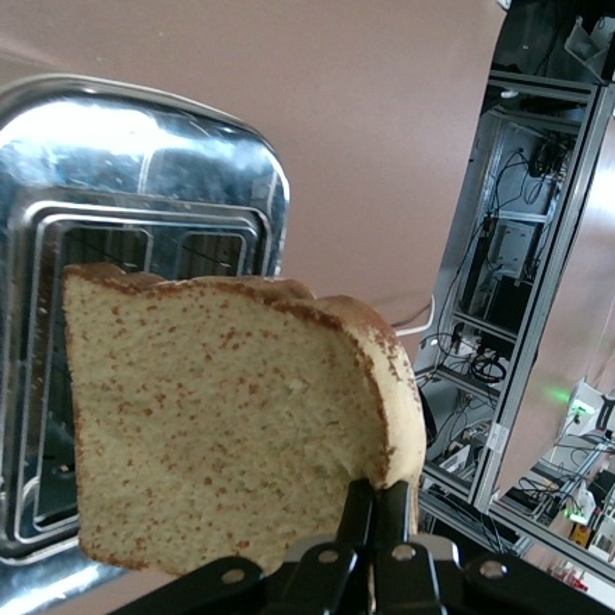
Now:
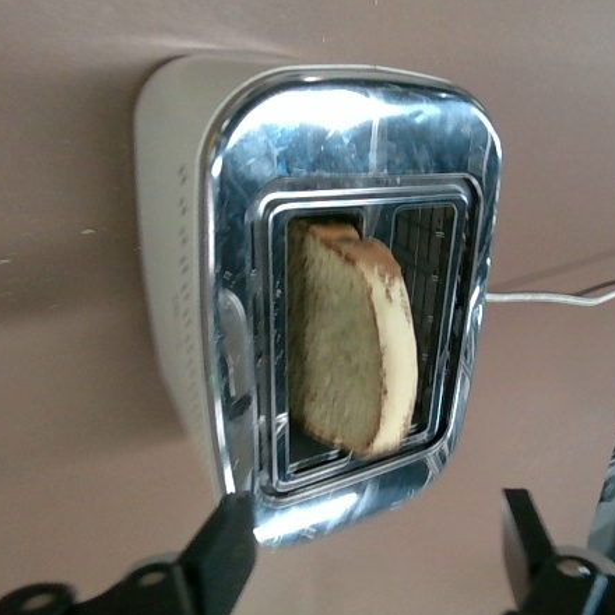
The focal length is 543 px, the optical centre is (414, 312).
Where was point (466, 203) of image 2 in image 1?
[254, 236]
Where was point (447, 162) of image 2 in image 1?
[238, 196]
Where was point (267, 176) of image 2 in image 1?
[41, 183]
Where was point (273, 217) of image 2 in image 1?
[44, 226]
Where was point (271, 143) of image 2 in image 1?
[49, 149]
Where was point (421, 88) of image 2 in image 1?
[215, 122]
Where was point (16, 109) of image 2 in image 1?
out of view
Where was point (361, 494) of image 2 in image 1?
hidden
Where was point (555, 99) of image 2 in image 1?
[332, 157]
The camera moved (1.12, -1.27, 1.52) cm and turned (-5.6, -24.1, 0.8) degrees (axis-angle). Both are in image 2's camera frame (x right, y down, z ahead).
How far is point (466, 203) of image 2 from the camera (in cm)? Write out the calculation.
Same point in image 1: (254, 236)
Lens distortion: small
With the camera's turn undone = (254, 236) rotated by (5.6, 24.1, -0.8) degrees = (485, 184)
Shift in x = 485 - 466 = 19 px
Pixels from centre = 485 - 414 = 71 px
Depth = (focal length * move right - pixels from centre * move ahead) / shift = (543 * 1.12 - 71 * 1.52) / 19 = (608.16 - 107.92) / 19 = 500.24 / 19 = 26.3 cm
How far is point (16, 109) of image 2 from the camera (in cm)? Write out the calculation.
Same point in image 1: out of view, so can't triangulate
Estimated depth ~ 29.5 cm
